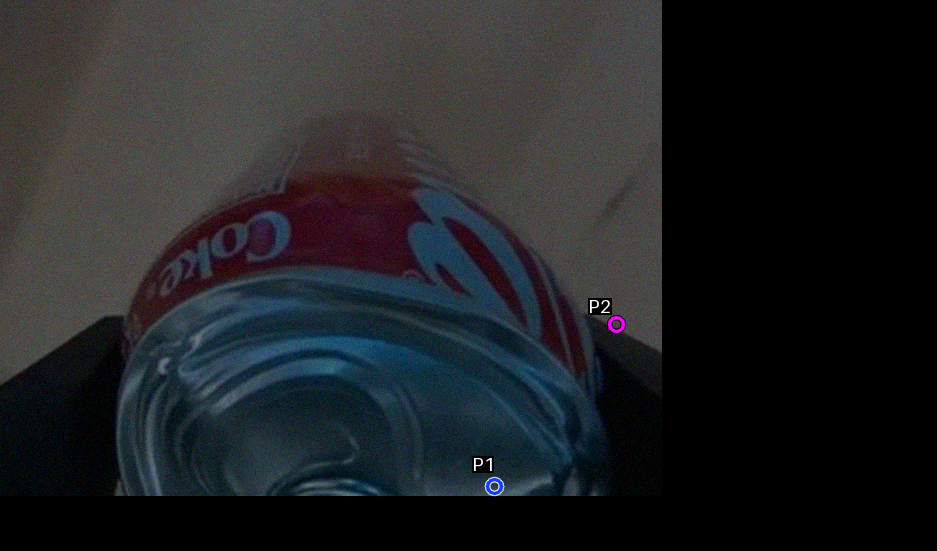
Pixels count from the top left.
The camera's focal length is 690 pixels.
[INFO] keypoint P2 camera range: 325 mm
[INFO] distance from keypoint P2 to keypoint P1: 270 mm
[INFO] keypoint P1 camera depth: 78 mm
